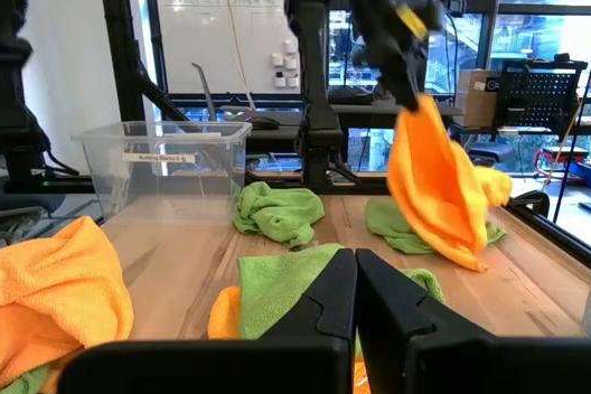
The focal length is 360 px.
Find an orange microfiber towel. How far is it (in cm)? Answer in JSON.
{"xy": [44, 298], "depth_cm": 29.0}
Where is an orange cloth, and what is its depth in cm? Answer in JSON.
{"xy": [223, 325], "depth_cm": 34.7}
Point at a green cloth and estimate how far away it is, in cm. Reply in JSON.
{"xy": [278, 212], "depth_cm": 56.9}
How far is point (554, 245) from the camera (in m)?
0.55
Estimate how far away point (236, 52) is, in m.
3.25
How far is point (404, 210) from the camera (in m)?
0.52
